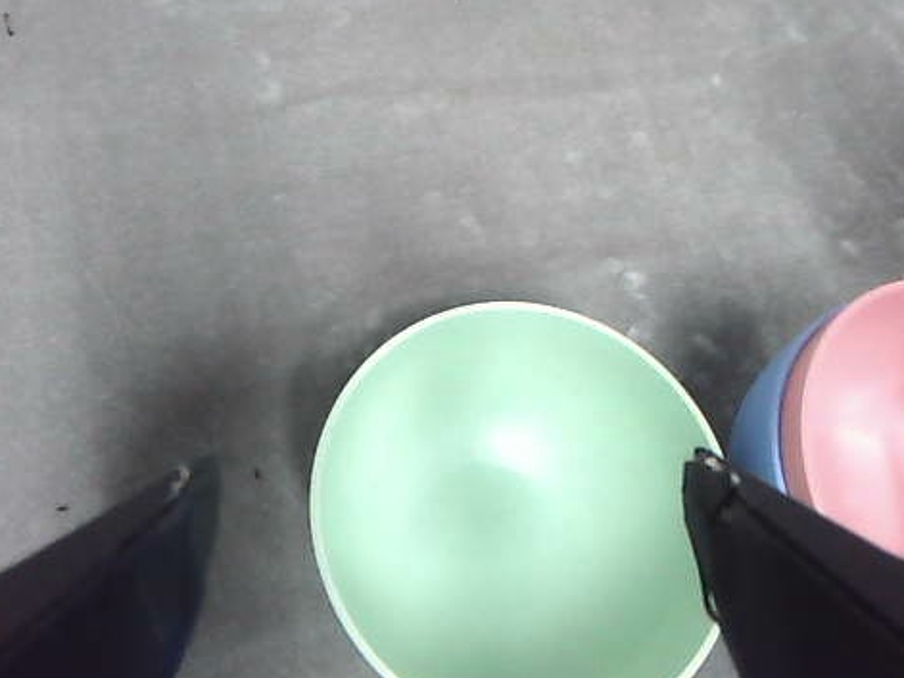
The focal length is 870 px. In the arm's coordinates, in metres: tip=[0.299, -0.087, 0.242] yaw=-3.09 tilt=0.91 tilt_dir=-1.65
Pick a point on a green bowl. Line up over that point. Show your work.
Green bowl: pixel (505, 557)
Going straight down, the gripper lands at: (371, 655)
Gap right in the image ≈ 0.058 m
Gap up in the image ≈ 0.048 m
Image right, in the arm's axes = (cos(yaw), sin(yaw)) = (cos(-3.09), sin(-3.09)) = (-0.999, -0.052)
Image up, in the arm's axes = (-sin(yaw), cos(yaw)) = (0.052, -0.999)
Move = gap right × image right + gap up × image up = 0.058 × (-0.999, -0.052) + 0.048 × (0.052, -0.999) = (-0.055, -0.051) m
Target = tip + move = (0.299, -0.087) + (-0.055, -0.051) = (0.244, -0.138) m
Length of the move = √((-0.055)² + (-0.051)²) = 0.075 m
Lined up already (within 0.02 m)? 0.075 ≥ 0.02, so no
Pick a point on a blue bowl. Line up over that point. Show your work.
Blue bowl: pixel (757, 423)
Going straight down, the gripper lands at: (371, 655)
Gap right in the image ≈ 0.131 m
Gap up in the image ≈ 0.076 m
Image right, in the arm's axes = (cos(yaw), sin(yaw)) = (cos(-3.09), sin(-3.09)) = (-0.999, -0.052)
Image up, in the arm's axes = (-sin(yaw), cos(yaw)) = (0.052, -0.999)
Move = gap right × image right + gap up × image up = 0.131 × (-0.999, -0.052) + 0.076 × (0.052, -0.999) = (-0.127, -0.083) m
Target = tip + move = (0.299, -0.087) + (-0.127, -0.083) = (0.172, -0.170) m
Length of the move = √((-0.127)² + (-0.083)²) = 0.152 m
Lined up already (within 0.02 m)? 0.152 ≥ 0.02, so no
